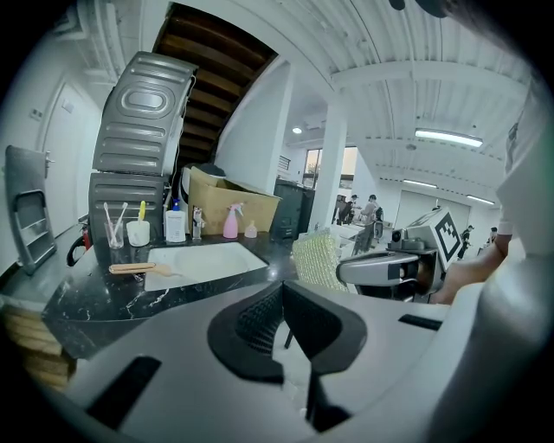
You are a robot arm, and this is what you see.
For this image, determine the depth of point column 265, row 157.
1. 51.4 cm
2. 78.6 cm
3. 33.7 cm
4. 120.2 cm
4
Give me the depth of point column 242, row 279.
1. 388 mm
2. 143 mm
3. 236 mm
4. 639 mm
1
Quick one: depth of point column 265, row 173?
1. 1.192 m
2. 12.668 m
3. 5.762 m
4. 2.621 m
1
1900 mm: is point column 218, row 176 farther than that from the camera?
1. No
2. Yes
1
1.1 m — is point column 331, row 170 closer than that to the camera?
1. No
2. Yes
1
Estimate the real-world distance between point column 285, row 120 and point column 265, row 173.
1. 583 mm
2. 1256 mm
1
